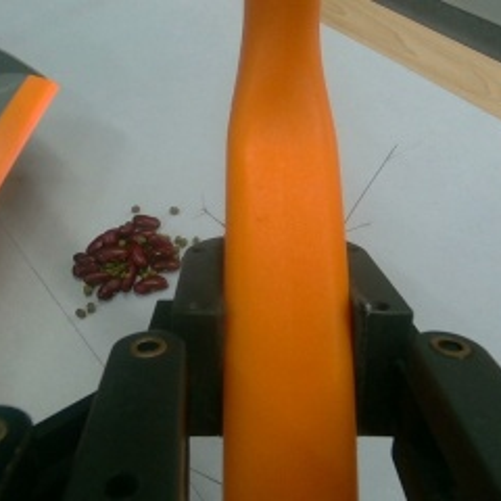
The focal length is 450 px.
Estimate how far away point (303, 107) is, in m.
0.098
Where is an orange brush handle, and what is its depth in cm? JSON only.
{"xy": [289, 418], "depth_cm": 7.4}
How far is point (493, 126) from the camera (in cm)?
30.4
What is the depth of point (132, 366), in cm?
6.8
